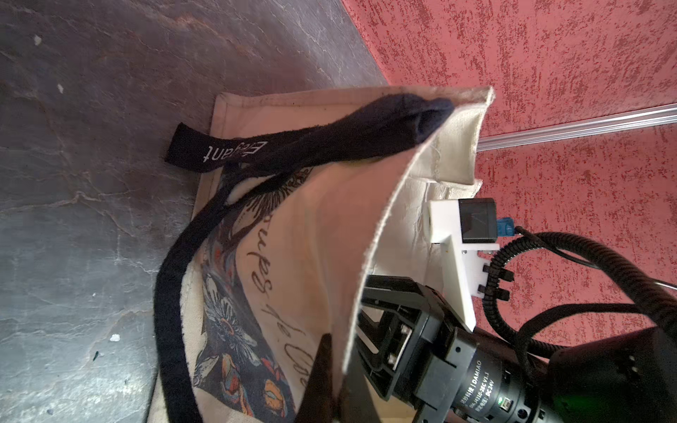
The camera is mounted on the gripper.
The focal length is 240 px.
In this image, the depth of pixel <489, 237> is roughly 17.3 centimeters.
The segment joining pixel <370, 59> and pixel <164, 295> has a length of 58.5 centimeters.
The real-world distance between pixel <222, 345> and pixel <118, 14> is approximately 27.4 centimeters.
The camera is separated from pixel <222, 345> by 20.0 centimeters.
From the camera's viewpoint, the closer of pixel <604, 409> and pixel <164, 295> is pixel <604, 409>.
Pixel <118, 14> has a depth from the camera of 19.7 centimeters.
Pixel <440, 205> appears at a camera distance of 18.7 centimeters.
